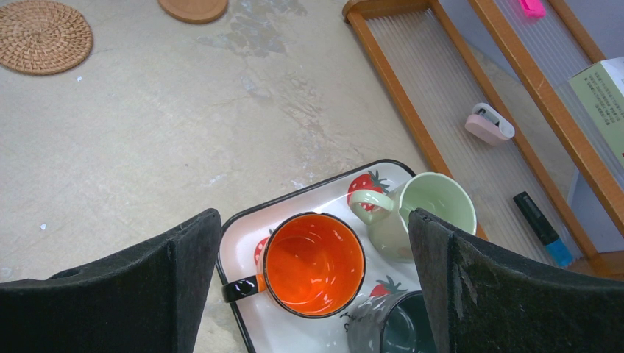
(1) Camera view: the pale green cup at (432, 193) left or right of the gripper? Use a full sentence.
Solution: To reach the pale green cup at (432, 193), the hand has to go right.
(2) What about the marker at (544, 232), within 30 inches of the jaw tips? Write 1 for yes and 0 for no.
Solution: 1
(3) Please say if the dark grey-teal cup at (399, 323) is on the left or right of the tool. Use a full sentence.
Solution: The side of the gripper that the dark grey-teal cup at (399, 323) is on is the right.
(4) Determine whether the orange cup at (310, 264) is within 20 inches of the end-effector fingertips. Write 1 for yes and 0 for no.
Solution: 1
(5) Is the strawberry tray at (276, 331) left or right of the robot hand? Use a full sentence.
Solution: To line up with the strawberry tray, the gripper must shift left.
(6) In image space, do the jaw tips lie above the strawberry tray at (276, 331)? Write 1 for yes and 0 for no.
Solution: 1.
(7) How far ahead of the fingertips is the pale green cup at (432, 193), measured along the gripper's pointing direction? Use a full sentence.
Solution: Along the tool axis, the pale green cup at (432, 193) sits beyond the tool tip by 4.9 inches.
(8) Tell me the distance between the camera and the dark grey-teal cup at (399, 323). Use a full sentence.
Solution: The dark grey-teal cup at (399, 323) sits 13.8 inches from the camera.
